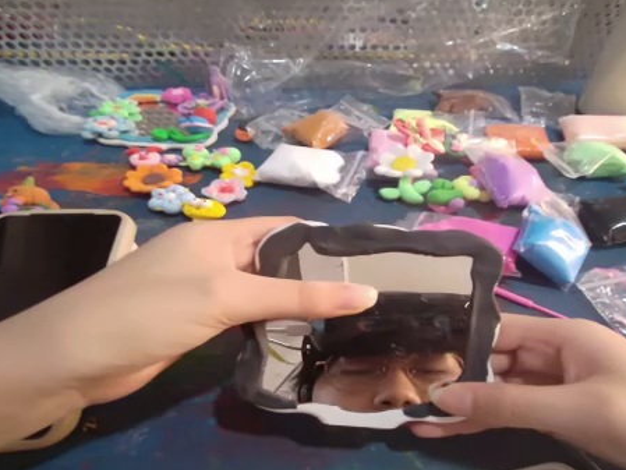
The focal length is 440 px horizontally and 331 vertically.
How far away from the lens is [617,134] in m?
0.354

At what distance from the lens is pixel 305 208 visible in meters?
0.323

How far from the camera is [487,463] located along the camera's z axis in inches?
6.66

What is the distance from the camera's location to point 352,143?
0.389 m

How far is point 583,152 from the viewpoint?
32.2cm

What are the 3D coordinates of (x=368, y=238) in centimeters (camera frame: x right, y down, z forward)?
(2.4, 0.2, 18.0)

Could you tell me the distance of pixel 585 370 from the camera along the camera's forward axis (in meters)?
0.140

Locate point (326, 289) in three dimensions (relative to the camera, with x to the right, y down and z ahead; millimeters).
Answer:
(6, 27, 165)

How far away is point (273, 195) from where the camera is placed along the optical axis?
33.7cm

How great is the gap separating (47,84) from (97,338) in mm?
386

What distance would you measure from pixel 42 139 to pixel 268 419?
374mm

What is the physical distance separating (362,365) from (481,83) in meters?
0.389

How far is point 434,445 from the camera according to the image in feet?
0.583

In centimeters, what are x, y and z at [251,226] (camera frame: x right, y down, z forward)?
(-2.4, -0.4, 19.3)

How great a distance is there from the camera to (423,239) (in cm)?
17.7
